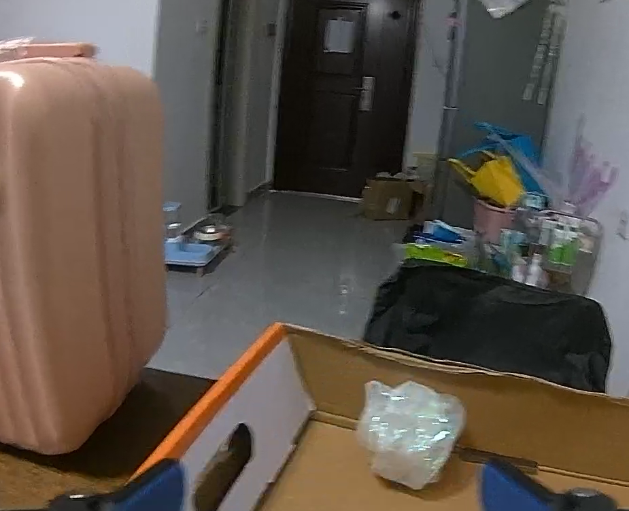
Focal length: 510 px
If I'm looking through this camera, how far away is point column 311, row 11? Report lengths in feet. Number only. -> 13.6
Quick one: depth of point column 505, row 13? Report lengths in feet. Number only. -> 7.7
please estimate depth for point column 232, row 470
Report lengths in feet. Number only. -> 0.8
Please report the distance between the lens and point column 549, row 16. Report lengths in feet. Number only. -> 7.6
